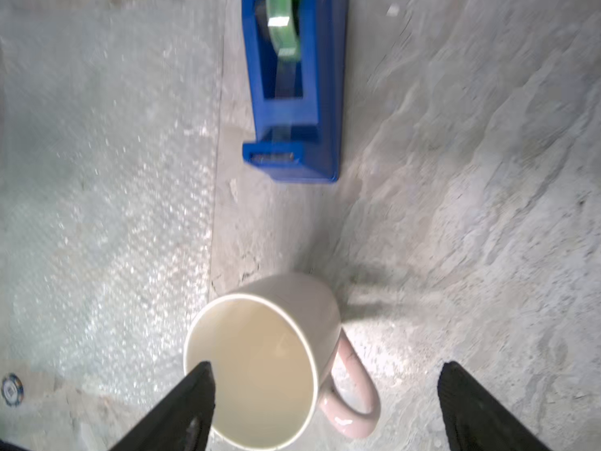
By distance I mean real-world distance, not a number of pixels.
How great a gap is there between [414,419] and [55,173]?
457 millimetres

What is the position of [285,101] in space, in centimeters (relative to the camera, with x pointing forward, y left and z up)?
(19.3, 1.0, 8.2)

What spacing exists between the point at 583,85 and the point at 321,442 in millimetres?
342

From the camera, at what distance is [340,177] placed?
0.23 metres

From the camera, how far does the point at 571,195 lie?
0.18m

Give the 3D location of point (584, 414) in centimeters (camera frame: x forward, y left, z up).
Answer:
(18.3, -20.8, -12.9)

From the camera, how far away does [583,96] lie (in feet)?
0.58

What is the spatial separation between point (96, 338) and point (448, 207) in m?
0.40

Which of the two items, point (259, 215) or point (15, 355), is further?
point (15, 355)

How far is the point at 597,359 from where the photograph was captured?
18.0 cm

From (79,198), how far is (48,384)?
0.22m

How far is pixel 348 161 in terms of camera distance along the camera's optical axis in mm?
232

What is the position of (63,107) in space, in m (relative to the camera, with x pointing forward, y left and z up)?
(0.343, 0.277, 0.129)

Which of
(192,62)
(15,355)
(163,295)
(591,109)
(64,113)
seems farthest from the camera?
(15,355)

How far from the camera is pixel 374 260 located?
23.0 cm

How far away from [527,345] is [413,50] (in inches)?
9.14

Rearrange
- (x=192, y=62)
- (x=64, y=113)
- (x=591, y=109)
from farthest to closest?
1. (x=64, y=113)
2. (x=192, y=62)
3. (x=591, y=109)

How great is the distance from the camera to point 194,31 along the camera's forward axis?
10.95 inches

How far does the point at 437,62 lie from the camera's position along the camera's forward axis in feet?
0.68

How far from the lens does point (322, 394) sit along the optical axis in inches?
5.84

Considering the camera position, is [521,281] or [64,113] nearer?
[521,281]

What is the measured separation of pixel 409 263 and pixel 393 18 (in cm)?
18.8

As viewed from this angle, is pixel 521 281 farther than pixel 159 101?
No
